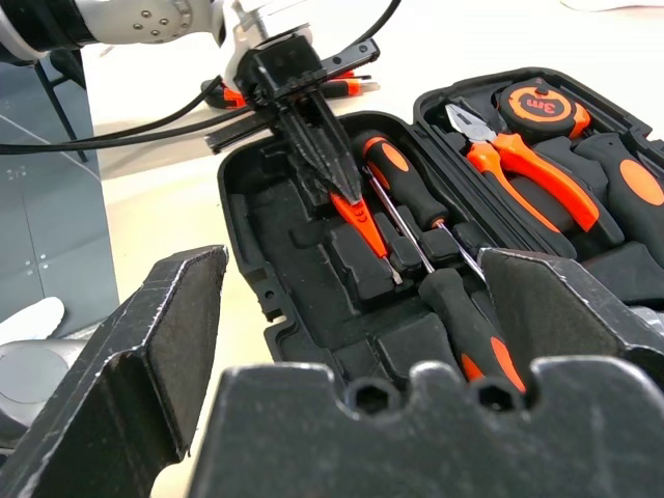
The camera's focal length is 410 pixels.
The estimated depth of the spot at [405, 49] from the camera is 41.2 cm.
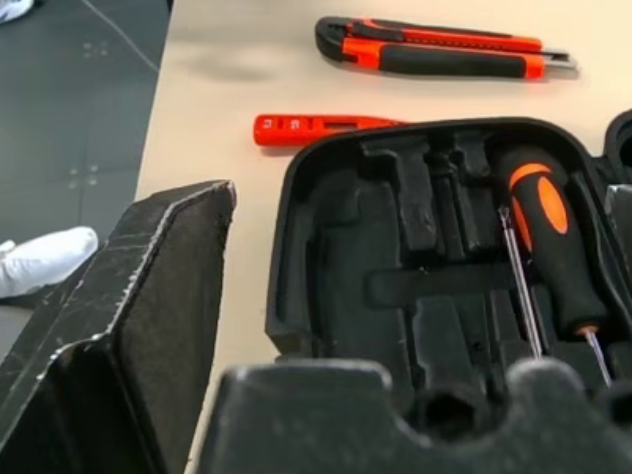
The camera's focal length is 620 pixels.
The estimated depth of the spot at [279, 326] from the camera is 23.4 cm.
